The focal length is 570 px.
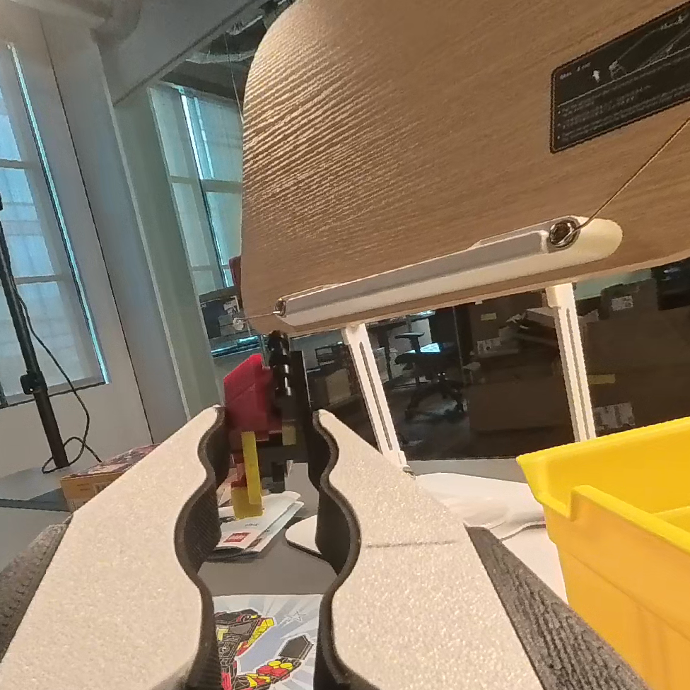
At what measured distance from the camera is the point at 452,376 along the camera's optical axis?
421.1 cm

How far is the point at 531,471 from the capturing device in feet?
0.544

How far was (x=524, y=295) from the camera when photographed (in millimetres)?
3998

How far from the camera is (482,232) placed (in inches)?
13.04

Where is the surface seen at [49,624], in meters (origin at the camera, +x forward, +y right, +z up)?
(0.066, -0.040, -0.038)

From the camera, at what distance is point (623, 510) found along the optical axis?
125 mm

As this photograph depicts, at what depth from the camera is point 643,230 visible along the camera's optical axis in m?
0.277

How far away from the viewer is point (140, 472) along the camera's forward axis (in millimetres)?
102

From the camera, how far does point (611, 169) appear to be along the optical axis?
0.292 m

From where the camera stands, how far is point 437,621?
73 millimetres
